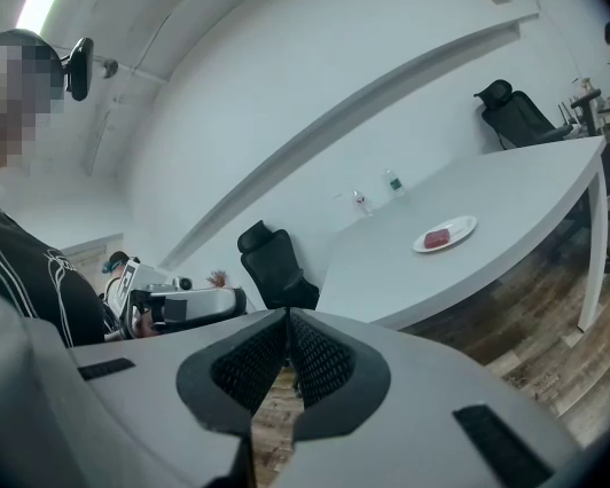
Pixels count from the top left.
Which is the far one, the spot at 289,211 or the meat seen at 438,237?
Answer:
the spot at 289,211
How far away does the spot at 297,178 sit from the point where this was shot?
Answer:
48.0 in
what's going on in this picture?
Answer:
a gripper is pointed out over a room with white tables, black office chairs, a plate holding a reddish item, and people off to the left.
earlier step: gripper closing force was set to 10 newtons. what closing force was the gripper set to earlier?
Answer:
10 newtons
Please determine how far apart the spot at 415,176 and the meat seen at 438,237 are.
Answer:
35.8 in
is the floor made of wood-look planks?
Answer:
yes, the floor has a wood plank look.
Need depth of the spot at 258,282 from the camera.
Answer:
56.5 in
